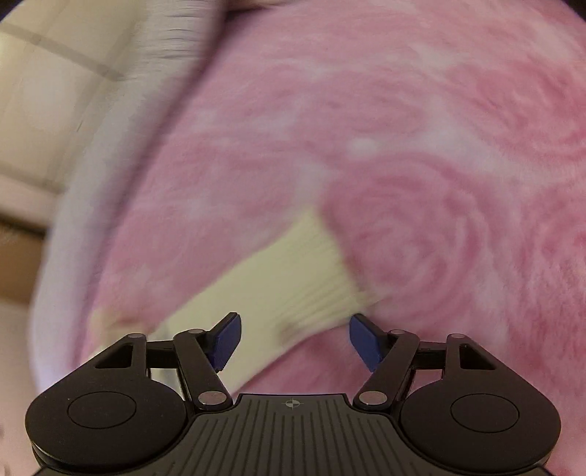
the cream ribbed sleeve cuff at column 293, row 271 or the blanket at column 421, row 147 nearer camera = blanket
the spot at column 145, row 368/the spot at column 269, row 90 farther from lens = spot at column 269, row 90
the spot at column 287, row 318 depth estimate (m) = 0.173
the spot at column 503, row 196/the spot at column 270, row 137 farther from lens = spot at column 270, row 137
